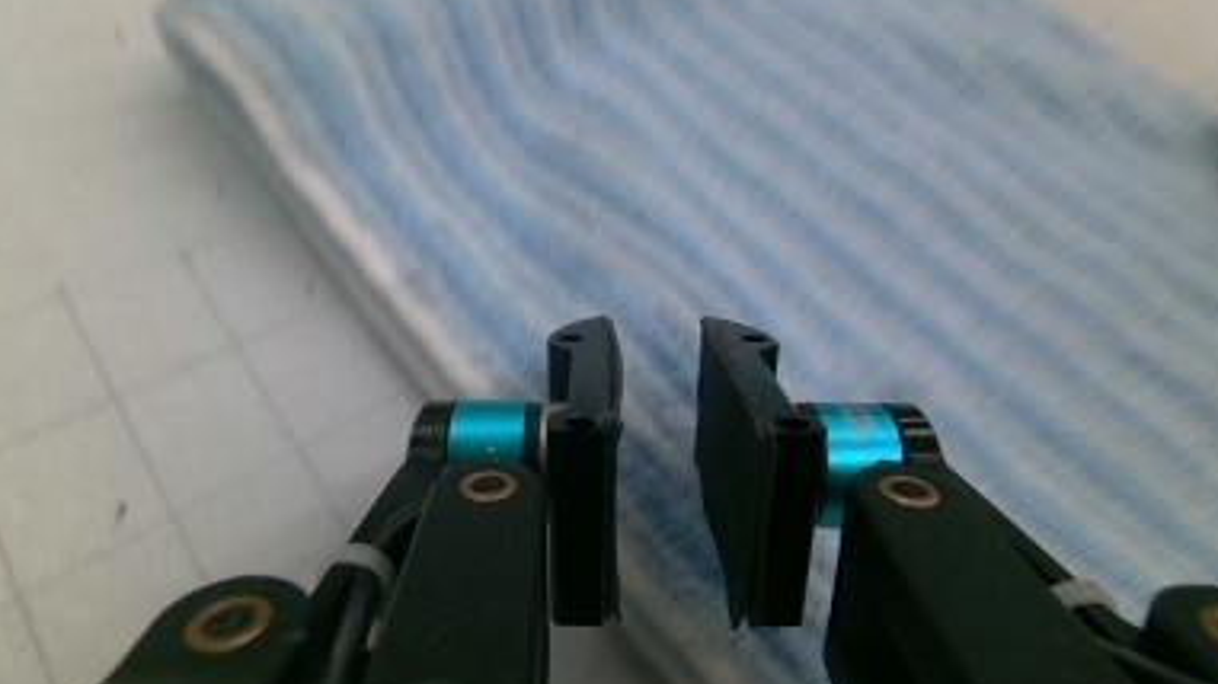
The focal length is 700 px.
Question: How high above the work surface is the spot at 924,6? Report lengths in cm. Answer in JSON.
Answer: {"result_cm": 0.0}

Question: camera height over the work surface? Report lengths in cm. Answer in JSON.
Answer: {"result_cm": 11.1}

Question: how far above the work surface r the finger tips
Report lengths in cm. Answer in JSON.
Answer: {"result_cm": 1.7}

